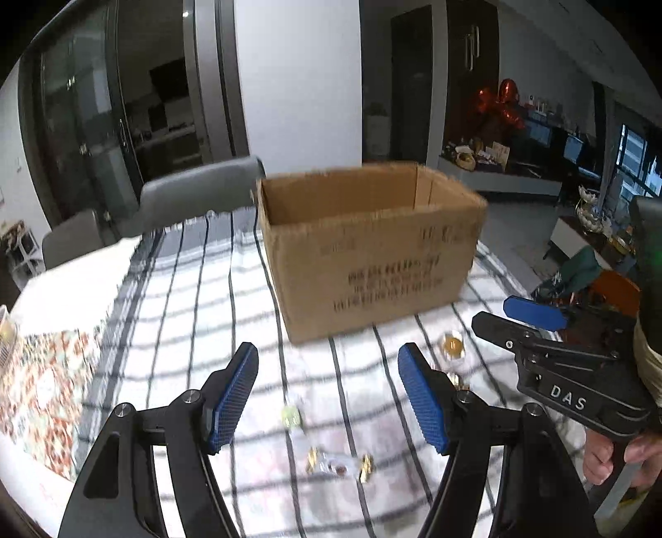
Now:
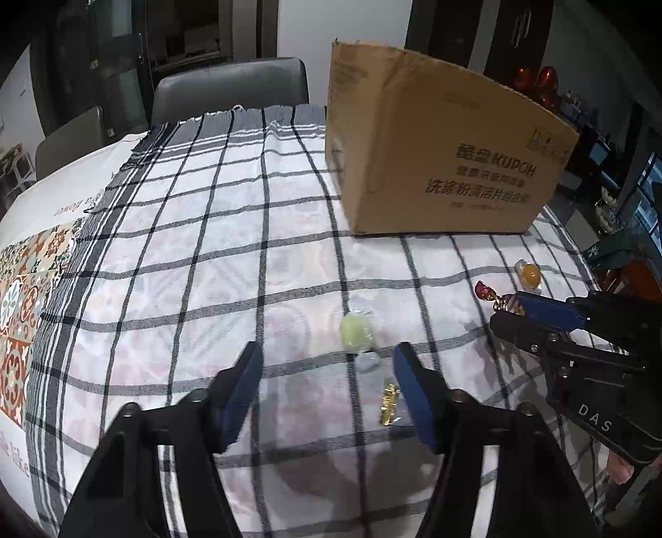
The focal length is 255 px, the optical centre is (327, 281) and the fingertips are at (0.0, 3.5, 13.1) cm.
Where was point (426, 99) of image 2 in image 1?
[306, 258]
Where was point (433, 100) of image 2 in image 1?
[312, 256]
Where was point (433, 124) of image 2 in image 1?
[319, 270]
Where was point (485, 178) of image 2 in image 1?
[385, 284]
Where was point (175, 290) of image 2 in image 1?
[179, 389]
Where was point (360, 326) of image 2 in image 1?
[292, 412]
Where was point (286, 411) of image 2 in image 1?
[250, 463]
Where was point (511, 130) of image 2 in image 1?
[396, 244]
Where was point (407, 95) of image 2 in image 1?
[289, 261]
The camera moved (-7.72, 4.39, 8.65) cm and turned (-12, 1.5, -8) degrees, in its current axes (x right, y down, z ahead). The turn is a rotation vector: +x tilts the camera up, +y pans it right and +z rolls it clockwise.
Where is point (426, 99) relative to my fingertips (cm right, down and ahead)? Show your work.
Match in image 1: (306, 258)
Lens distortion: too large to triangulate
Depth by eye ≈ 11.7 cm
Right of the camera ≈ 6.0 cm
Down from the camera ≈ -11.0 cm
From the fingertips = (right, down, depth) − fingertips = (6.0, -11.0, 11.7) − (0.0, 3.5, 13.1) = (6.0, -14.5, -1.4) cm
Between the fingers? no
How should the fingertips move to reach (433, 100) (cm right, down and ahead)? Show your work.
Match in image 1: (312, 256)
Lens distortion: too large to triangulate
Depth by eye ≈ 11.7 cm
Right of the camera ≈ 6.5 cm
Down from the camera ≈ -11.1 cm
From the fingertips = (right, down, depth) − fingertips = (6.5, -11.1, 11.7) − (0.0, 3.5, 13.1) = (6.5, -14.6, -1.4) cm
Between the fingers? no
